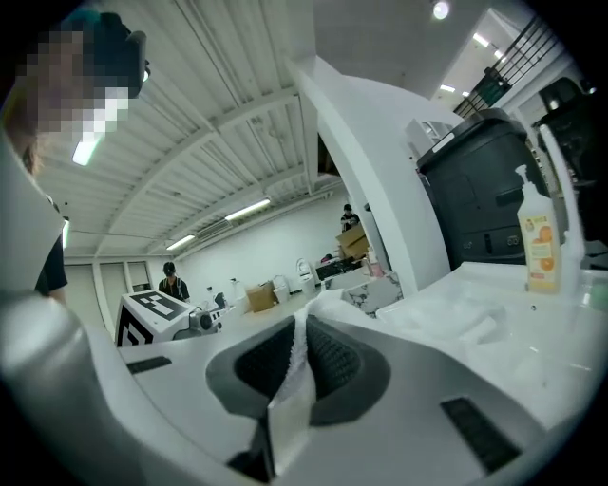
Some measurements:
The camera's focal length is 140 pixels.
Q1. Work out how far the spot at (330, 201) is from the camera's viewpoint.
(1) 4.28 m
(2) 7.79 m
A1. 1

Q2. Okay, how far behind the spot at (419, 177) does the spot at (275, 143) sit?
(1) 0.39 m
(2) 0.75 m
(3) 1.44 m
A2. 3

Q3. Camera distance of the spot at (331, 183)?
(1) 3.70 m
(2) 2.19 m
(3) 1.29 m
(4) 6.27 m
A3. 1

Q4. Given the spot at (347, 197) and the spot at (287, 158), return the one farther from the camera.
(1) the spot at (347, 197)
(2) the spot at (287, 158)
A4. 1

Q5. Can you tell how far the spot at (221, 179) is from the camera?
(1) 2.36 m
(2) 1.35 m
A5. 1

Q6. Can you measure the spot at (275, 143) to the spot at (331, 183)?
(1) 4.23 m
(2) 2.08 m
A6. 2

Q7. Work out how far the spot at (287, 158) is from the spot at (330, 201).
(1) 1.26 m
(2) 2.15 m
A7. 2

